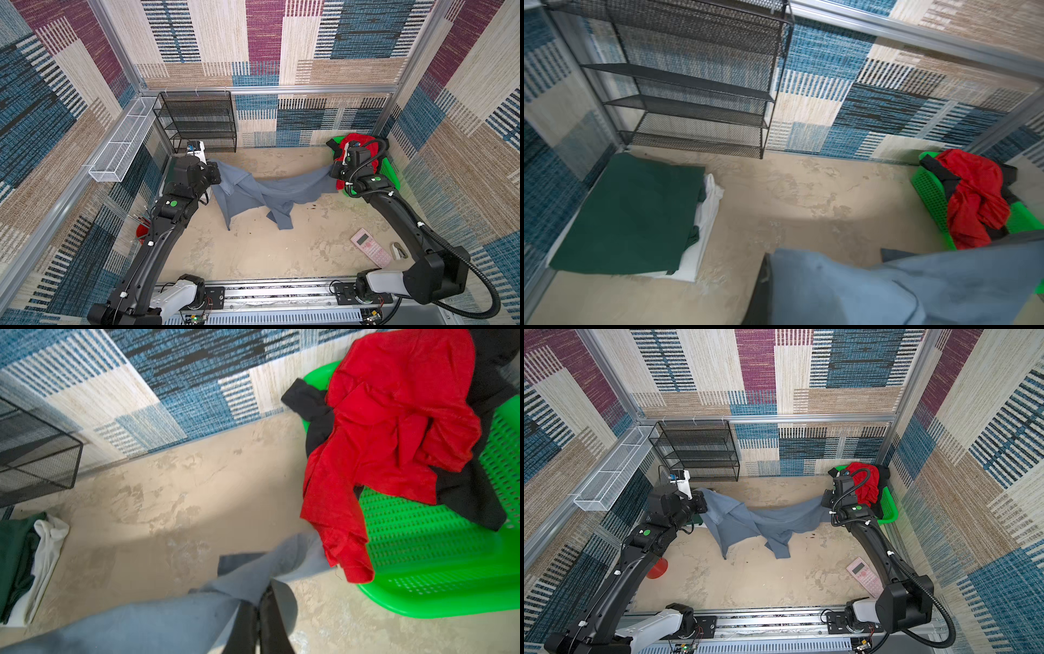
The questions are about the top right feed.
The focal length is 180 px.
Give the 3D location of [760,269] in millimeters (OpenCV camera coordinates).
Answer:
(-6, 46, 79)

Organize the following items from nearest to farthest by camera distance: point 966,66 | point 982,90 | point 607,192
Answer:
point 607,192 < point 966,66 < point 982,90

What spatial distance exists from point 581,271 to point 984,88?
102.6 cm

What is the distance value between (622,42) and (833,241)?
0.647 metres

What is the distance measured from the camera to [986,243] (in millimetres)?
411

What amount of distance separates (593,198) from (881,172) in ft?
2.645

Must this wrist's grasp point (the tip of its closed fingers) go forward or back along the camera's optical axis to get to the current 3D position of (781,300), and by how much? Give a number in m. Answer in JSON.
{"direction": "back", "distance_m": 0.026}

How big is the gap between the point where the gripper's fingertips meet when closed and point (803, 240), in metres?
0.380

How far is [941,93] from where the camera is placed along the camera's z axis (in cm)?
53.0

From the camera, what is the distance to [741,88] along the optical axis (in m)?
0.461

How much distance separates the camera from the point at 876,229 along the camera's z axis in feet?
1.642

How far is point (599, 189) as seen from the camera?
0.377 metres

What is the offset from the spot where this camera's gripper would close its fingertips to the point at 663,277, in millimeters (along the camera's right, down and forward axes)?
(-203, 156, 241)

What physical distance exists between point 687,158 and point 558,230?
0.961 feet

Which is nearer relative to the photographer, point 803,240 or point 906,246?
point 803,240

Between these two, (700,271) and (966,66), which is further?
(966,66)

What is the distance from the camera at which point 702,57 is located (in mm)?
425

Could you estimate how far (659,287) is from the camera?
33.6 cm

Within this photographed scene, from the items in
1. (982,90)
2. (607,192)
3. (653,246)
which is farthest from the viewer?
(982,90)

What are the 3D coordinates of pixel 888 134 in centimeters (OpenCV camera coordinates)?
(40.1, -7.6, 63.1)

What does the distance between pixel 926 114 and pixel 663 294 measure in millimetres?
817

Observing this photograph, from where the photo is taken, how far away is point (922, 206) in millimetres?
591

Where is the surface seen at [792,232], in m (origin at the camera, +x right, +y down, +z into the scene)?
(0.047, 0.174, 0.451)

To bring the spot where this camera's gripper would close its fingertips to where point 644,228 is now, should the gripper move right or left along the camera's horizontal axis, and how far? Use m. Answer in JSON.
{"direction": "left", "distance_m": 0.250}

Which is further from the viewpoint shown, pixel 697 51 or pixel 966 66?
pixel 966 66

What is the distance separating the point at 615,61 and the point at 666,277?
0.459 metres

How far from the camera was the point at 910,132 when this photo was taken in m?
0.631
